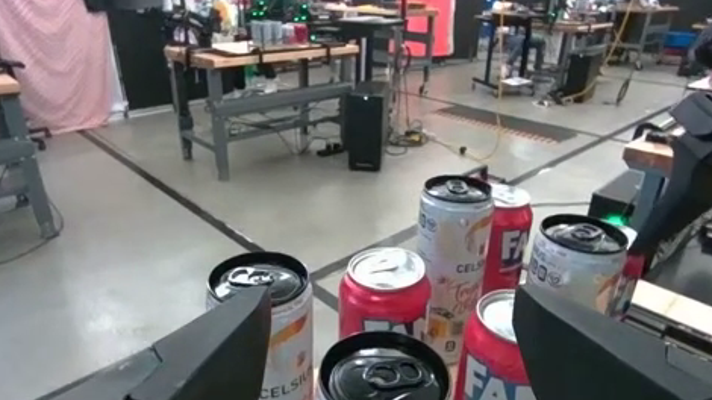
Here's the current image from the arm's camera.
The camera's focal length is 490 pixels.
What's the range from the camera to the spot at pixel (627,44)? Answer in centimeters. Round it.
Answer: 575 cm
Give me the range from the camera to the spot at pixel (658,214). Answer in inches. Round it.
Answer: 12 in
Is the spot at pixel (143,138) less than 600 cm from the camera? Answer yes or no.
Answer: yes
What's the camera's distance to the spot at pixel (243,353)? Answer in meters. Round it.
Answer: 0.08 m
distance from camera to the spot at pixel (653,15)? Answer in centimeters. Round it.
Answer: 564 cm
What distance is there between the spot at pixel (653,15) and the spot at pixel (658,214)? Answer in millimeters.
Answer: 6545 mm
